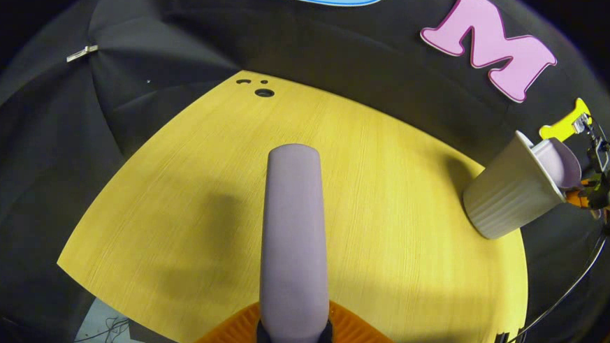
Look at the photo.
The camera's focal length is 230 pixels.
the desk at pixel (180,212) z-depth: 28.8cm
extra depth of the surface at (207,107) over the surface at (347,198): 11.0cm
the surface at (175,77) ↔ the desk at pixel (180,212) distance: 62.0cm
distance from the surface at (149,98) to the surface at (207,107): 32.1cm
